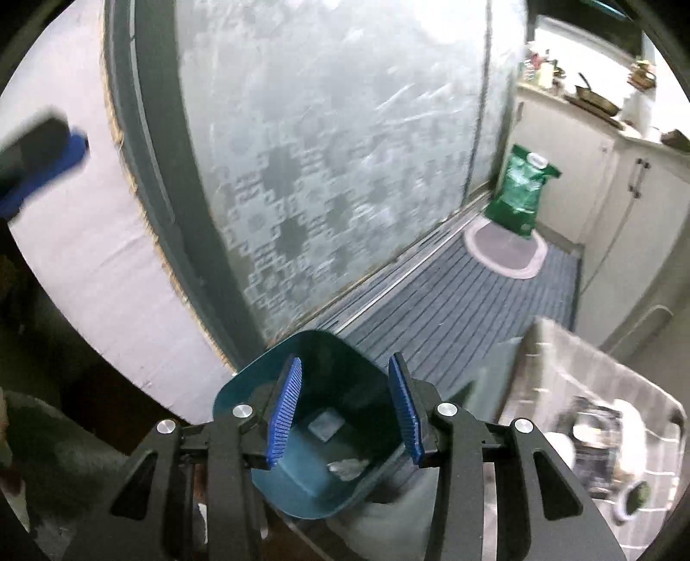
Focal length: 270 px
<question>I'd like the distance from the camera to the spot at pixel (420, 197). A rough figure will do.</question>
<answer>~67cm</answer>
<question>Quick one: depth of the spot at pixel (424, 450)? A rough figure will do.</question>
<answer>~6cm</answer>
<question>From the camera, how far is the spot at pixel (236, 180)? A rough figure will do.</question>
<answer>~30cm</answer>
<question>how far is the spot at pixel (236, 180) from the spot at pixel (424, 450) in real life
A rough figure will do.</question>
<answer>~34cm</answer>
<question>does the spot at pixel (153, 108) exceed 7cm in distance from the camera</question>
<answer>yes</answer>
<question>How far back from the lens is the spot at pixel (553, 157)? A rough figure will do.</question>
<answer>~83cm</answer>
